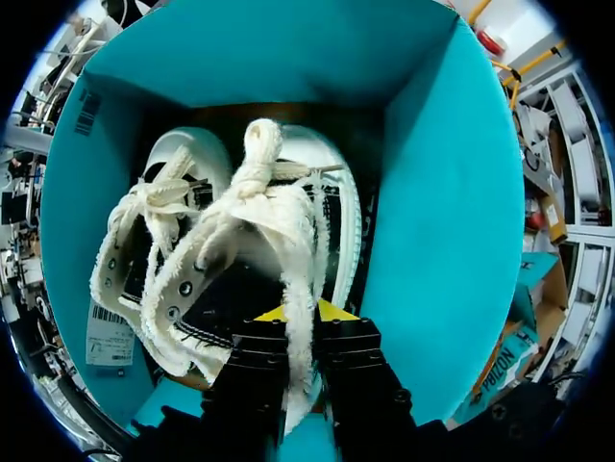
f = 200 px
point (167, 216) depth estimate ... 0.116 m
distance between point (167, 216) and point (403, 364) ... 0.182 m
camera range to point (235, 109) ... 0.183 m
point (384, 161) distance from lens ... 0.160 m
point-to-point distance point (235, 109)–point (384, 161) ... 0.162 m
point (346, 135) depth (from camera) ... 0.179 m
estimated depth of point (403, 364) ... 0.094 m
